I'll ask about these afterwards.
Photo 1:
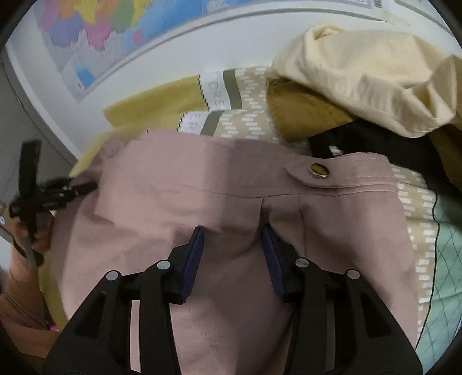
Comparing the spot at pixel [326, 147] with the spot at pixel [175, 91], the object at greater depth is the spot at pixel [175, 91].
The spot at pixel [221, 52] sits 24 cm from the camera.
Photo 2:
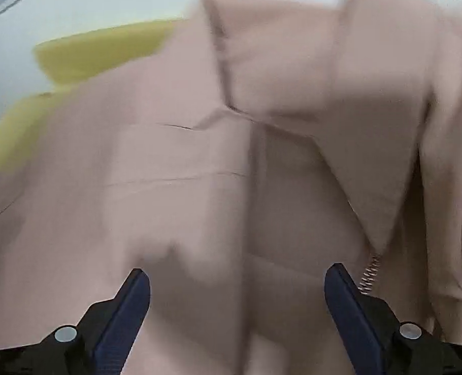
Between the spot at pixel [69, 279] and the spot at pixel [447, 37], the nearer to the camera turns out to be the spot at pixel [447, 37].
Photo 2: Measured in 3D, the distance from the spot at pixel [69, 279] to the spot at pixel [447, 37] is 21 cm.
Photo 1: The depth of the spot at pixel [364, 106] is 8 cm.
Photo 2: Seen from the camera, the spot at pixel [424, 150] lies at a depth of 10 cm.
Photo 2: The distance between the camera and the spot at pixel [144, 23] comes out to 29 cm.
